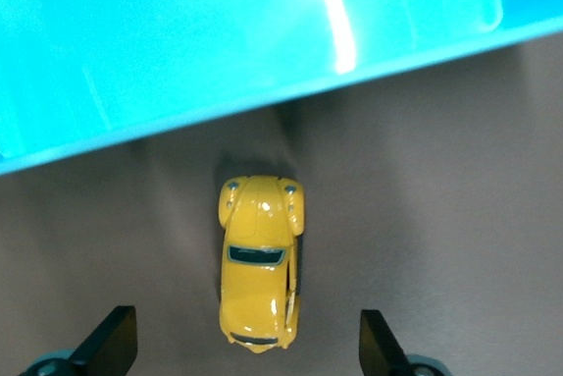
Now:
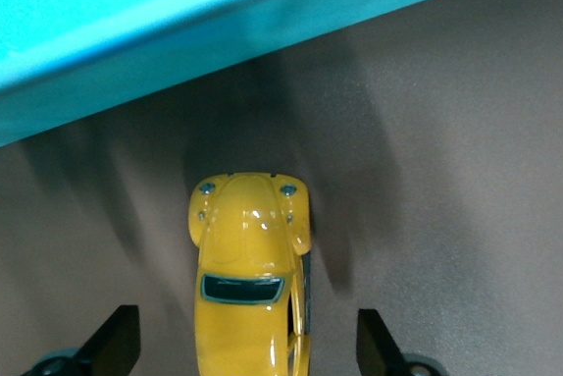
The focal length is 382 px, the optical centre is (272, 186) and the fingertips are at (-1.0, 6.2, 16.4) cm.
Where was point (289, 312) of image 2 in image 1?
[287, 273]
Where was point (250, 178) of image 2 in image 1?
[263, 179]
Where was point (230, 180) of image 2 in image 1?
[249, 180]
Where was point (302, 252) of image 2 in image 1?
[298, 233]
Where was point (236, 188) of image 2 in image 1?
[254, 186]
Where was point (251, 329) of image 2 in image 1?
[260, 283]
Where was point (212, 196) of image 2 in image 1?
[236, 191]
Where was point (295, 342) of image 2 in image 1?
[290, 295]
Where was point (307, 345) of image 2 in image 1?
[298, 302]
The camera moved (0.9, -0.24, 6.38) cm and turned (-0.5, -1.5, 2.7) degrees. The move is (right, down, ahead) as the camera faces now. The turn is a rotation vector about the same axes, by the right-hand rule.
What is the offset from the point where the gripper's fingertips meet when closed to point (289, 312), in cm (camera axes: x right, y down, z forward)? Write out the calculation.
Match in image 1: (287, 273)
Lens distortion: small
With the camera's turn undone = (287, 273) rotated by (0.5, 1.5, -2.7) degrees = (301, 269)
Disparity in y = 269 - 312 = -43 px
Pixels from centre = 269 - 186 = 83 px
Depth = (focal length * move down - pixels from centre * move ahead) / disparity = (382 * (-0.24) - 83 * 6.38) / (-43) = (-91.68 - 529.54) / (-43) = -621.22 / (-43) = 14.4 cm
Right of the camera = (x - centre x) * depth / focal length = (289 - 272) * 14.4 / 382 = 0.6 cm
Down from the camera = (y - centre y) * depth / focal length = (312 - 186) * 14.4 / 382 = 4.7 cm
From the fingertips = (right, down, depth) - fingertips = (0.6, 4.7, 14.4) - (-1.0, 6.2, 16.4) = (1.6, -1.5, -2.0) cm
Would the fingertips close on that exact spot? maybe
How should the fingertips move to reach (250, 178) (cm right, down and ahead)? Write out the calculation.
Match in image 1: (263, 179)
Lens distortion: small
With the camera's turn undone = (263, 179) rotated by (0.5, 1.5, -2.7) degrees = (273, 176)
Disparity in x = 273 - 250 = 23 px
Pixels from centre = 273 - 272 = 1 px
Depth = (focal length * move right - pixels from centre * move ahead) / disparity = (382 * 0.9 - 1 * 6.38) / 23 = (343.8 - 6.38) / 23 = 337.42 / 23 = 14.7 cm
Right of the camera = (x - centre x) * depth / focal length = (250 - 272) * 14.7 / 382 = -0.8 cm
Down from the camera = (y - centre y) * depth / focal length = (178 - 186) * 14.7 / 382 = -0.3 cm
From the fingertips = (right, down, depth) - fingertips = (-0.8, -0.3, 14.7) - (-1.0, 6.2, 16.4) = (0.2, -6.5, -1.7) cm
Would the fingertips close on that exact spot? no
